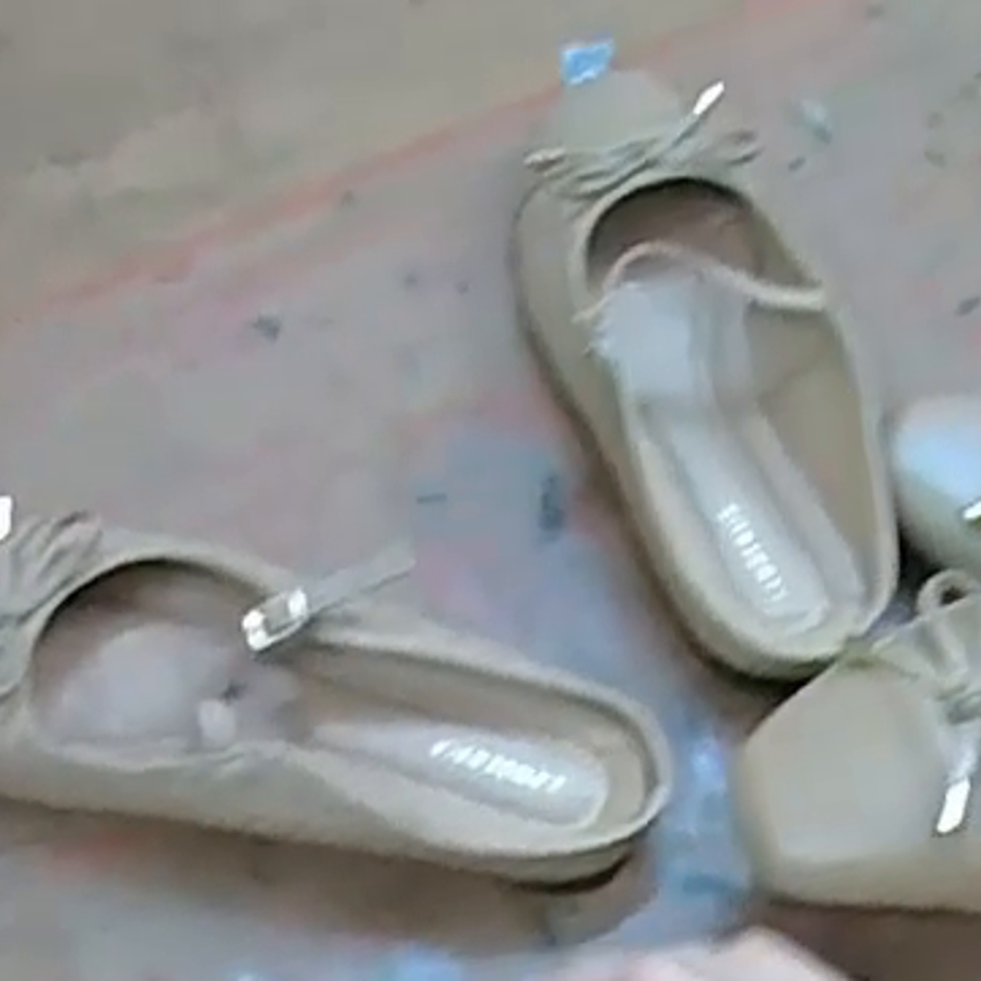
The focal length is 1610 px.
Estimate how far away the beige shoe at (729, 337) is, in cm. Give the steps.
Edge pixels: (572, 87), (844, 651)
True span parallel to the image plane ≈ 20.8 cm
Span in pixels = √((844 − 572)² + (651 − 87)²) = 626 px
Depth = focal length × true span ÷ span in pixels = 1610 × 20.8 ÷ 626 = 53.5 cm
